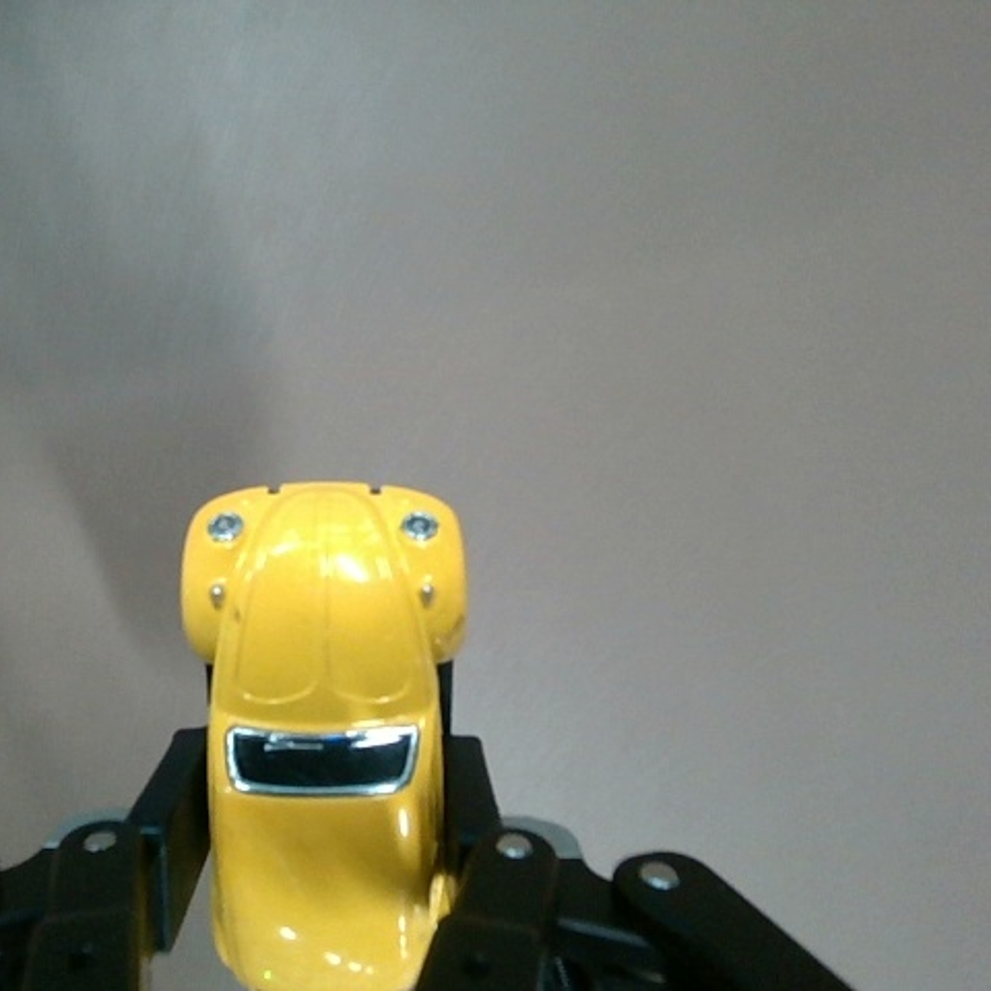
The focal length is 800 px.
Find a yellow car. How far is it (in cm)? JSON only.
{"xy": [323, 587], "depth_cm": 12.4}
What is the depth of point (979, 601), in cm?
29.3
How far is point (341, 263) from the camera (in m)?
0.23
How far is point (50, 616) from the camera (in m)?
0.23
